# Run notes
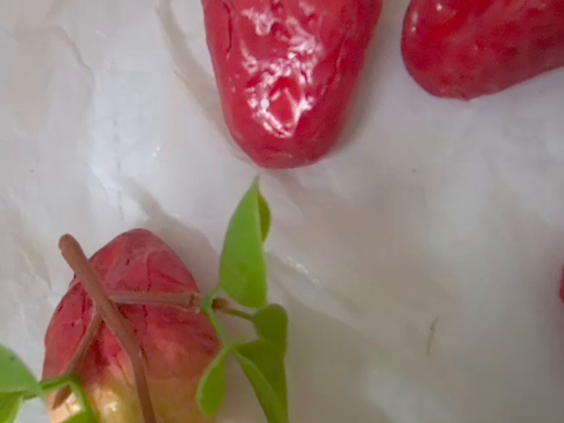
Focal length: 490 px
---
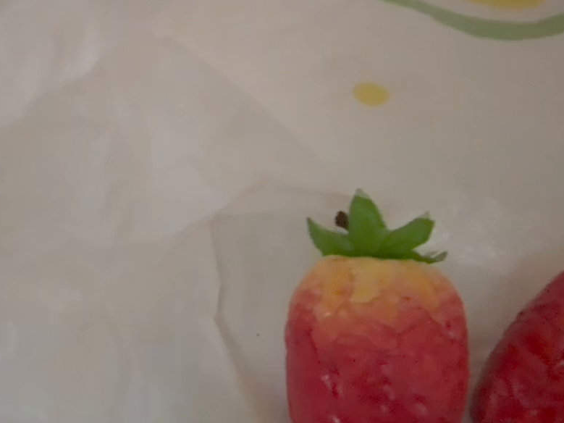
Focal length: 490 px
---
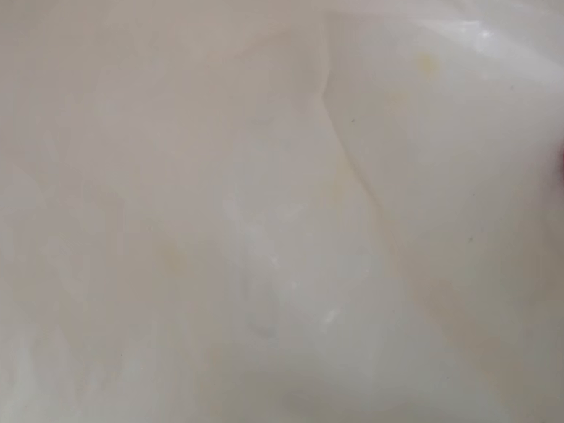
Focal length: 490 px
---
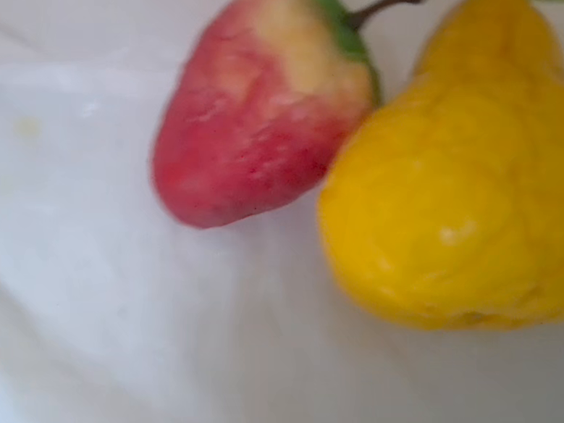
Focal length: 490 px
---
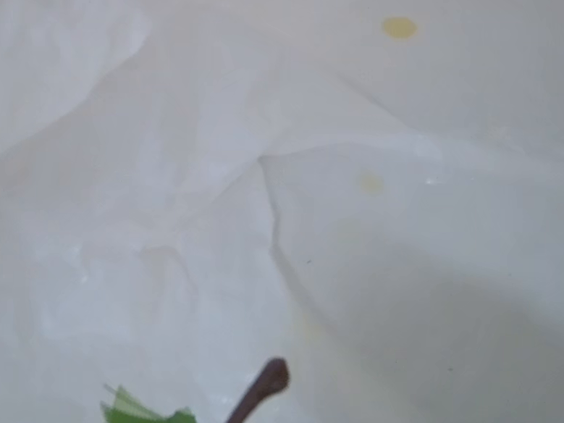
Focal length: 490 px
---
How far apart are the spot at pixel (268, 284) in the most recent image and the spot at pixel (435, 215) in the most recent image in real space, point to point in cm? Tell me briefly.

About 6.9 centimetres.

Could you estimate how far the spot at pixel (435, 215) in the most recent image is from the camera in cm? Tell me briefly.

Around 21.1 centimetres.

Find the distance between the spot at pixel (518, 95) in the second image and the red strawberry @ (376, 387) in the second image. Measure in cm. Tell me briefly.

Just about 16.1 centimetres.

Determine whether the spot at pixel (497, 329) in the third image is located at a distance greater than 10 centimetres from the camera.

Yes

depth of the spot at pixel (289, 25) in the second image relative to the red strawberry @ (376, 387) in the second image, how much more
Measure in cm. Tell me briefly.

I'd say 14.9 centimetres.

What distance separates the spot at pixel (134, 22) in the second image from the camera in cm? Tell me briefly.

Looks like 29.1 centimetres.

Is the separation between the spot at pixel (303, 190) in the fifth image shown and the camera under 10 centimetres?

No

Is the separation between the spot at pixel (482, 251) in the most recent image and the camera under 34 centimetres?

Yes

